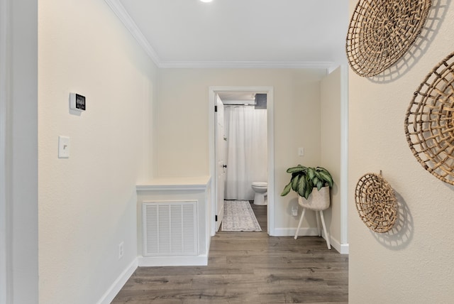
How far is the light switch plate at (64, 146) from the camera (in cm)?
126.0
